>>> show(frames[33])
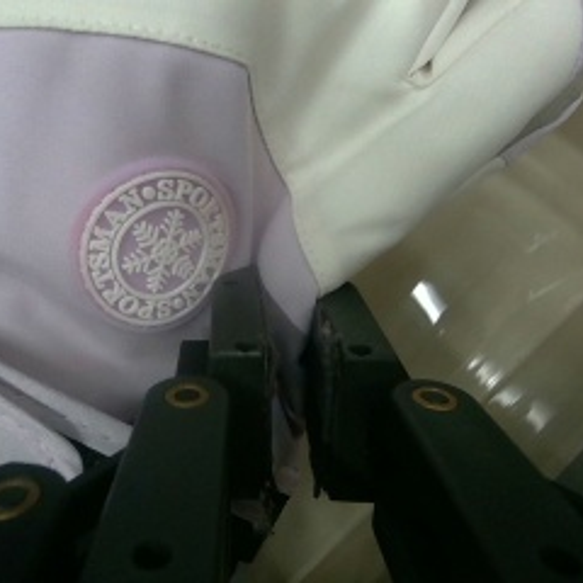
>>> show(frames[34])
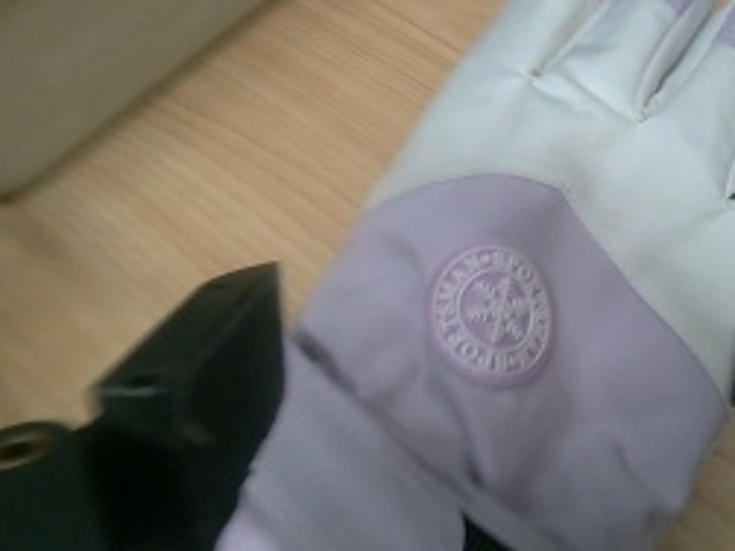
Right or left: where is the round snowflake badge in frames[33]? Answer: left
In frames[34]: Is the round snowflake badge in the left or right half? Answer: right
